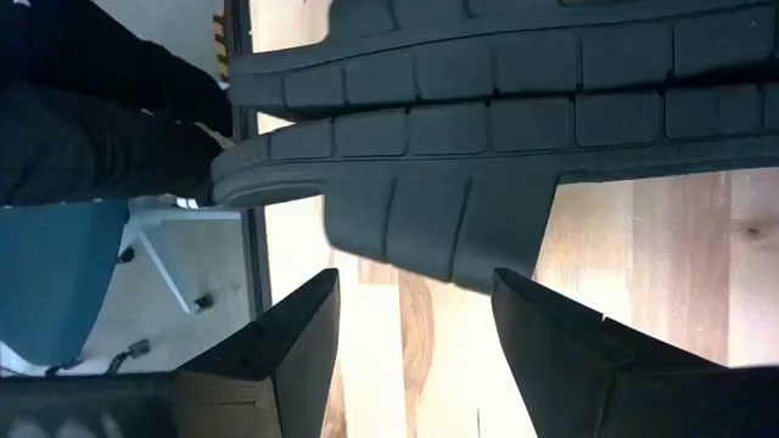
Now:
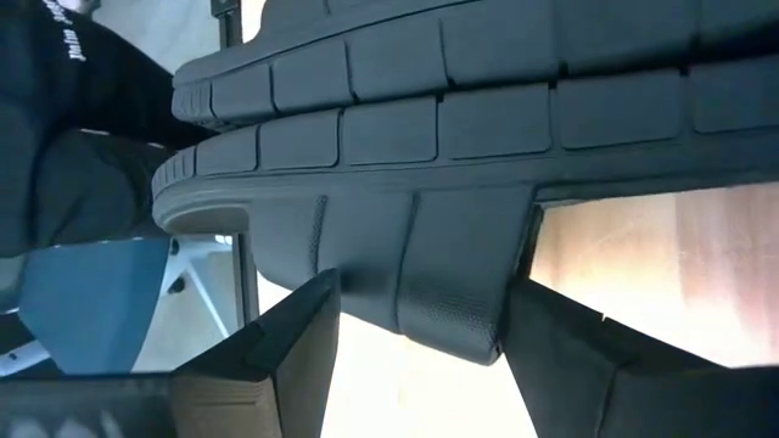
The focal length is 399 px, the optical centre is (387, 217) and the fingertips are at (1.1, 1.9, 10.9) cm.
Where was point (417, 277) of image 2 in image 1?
[470, 243]
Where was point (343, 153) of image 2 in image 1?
[411, 145]
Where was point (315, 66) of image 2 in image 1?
[385, 70]
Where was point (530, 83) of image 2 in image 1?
[554, 95]
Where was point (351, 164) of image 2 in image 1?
[417, 154]
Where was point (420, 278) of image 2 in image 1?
[473, 244]
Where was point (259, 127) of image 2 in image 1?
[333, 119]
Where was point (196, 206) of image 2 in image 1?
[269, 185]
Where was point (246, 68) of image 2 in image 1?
[318, 67]
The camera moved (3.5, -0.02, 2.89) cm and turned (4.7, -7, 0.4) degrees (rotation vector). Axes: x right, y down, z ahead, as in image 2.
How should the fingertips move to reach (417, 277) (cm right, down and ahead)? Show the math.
In image 1: (470, 243)
Lens distortion: small
Corrected for the turn = (470, 243) rotated by (-4.7, 7, -0.4) degrees = (524, 277)
Disparity in x = 524 - 417 = 107 px
Pixels from centre = 524 - 387 = 137 px
Depth = (focal length * move right - pixels from centre * move ahead) / disparity = (399 * 3.5 - 137 * 2.89) / 107 = (1396.5 - 395.93) / 107 = 1000.57 / 107 = 9.4 cm
Right of the camera = (x - centre x) * depth / focal length = (417 - 387) * 9.4 / 399 = 0.7 cm
Down from the camera = (y - centre y) * depth / focal length = (277 - 217) * 9.4 / 399 = 1.4 cm
From the fingertips = (right, down, depth) - fingertips = (0.7, 1.4, 9.4) - (1.1, 1.9, 10.9) = (-0.4, -0.5, -1.5) cm
Would the fingertips close on that exact spot? yes
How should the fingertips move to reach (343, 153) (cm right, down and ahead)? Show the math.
In image 1: (411, 145)
Lens distortion: small
Corrected for the turn = (411, 145) rotated by (-4.7, 7, -0.4) degrees = (460, 177)
Disparity in x = 460 - 343 = 117 px
Pixels from centre = 460 - 387 = 73 px
Depth = (focal length * move right - pixels from centre * move ahead) / disparity = (399 * 3.5 - 73 * 2.89) / 117 = (1396.5 - 210.97) / 117 = 1185.53 / 117 = 10.1 cm
Right of the camera = (x - centre x) * depth / focal length = (343 - 387) * 10.1 / 399 = -1.1 cm
Down from the camera = (y - centre y) * depth / focal length = (153 - 217) * 10.1 / 399 = -1.6 cm
From the fingertips = (right, down, depth) - fingertips = (-1.1, -1.6, 10.1) - (1.1, 1.9, 10.9) = (-2.2, -3.5, -0.8) cm
Would the fingertips close on that exact spot? no
